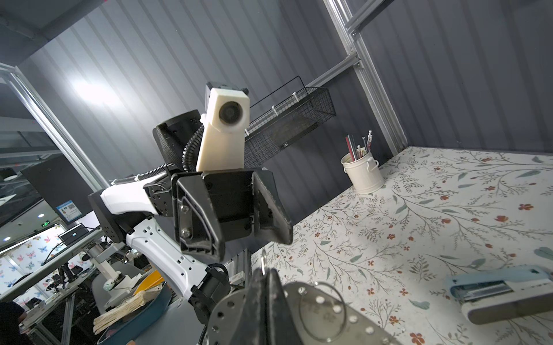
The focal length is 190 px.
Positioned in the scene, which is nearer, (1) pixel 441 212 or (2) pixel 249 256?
(1) pixel 441 212

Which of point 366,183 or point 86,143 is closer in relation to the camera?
point 366,183

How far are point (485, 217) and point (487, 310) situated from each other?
19.3cm

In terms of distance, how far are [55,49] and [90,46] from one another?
4.02 inches

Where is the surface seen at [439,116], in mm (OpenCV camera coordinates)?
(528, -149, 587)

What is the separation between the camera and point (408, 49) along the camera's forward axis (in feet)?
1.86

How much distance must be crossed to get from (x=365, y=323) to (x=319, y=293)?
0.02 m

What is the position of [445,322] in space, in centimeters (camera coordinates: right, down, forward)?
(25.4, 20.4, 27.4)

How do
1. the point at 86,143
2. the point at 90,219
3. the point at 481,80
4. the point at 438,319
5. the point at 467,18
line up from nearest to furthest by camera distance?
the point at 438,319 → the point at 467,18 → the point at 481,80 → the point at 86,143 → the point at 90,219

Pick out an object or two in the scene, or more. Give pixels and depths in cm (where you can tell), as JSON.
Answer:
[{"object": "plate", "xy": [344, 328], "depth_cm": 8.9}, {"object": "pale blue stapler", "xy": [503, 292]}]

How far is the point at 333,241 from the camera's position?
1.773ft

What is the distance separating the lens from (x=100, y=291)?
1.25 metres

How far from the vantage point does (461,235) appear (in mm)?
358

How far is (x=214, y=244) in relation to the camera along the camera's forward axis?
126 mm

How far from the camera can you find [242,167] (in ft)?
0.72

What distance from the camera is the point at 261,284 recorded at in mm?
81

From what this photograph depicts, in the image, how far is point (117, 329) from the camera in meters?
0.66

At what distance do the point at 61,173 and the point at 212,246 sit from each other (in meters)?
0.92
